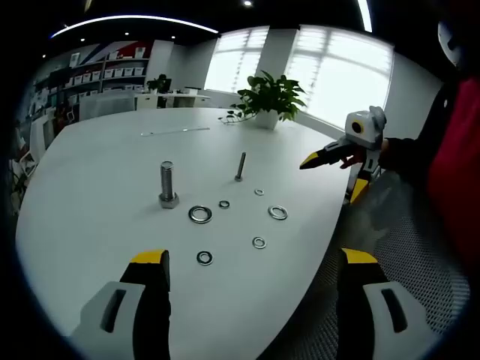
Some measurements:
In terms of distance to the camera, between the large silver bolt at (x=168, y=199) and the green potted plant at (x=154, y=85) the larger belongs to the green potted plant.
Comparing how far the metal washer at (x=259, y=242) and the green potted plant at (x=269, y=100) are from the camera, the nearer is the metal washer.
